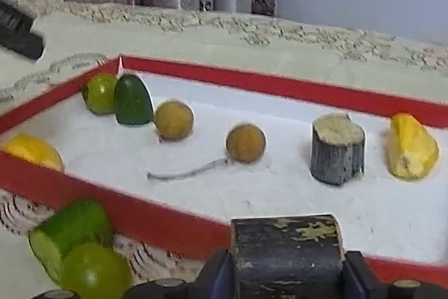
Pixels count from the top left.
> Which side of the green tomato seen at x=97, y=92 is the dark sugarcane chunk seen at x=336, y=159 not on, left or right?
left
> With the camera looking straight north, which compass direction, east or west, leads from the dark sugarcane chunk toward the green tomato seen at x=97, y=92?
west
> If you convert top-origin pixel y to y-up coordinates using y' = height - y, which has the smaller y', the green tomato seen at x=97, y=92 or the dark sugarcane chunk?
the dark sugarcane chunk
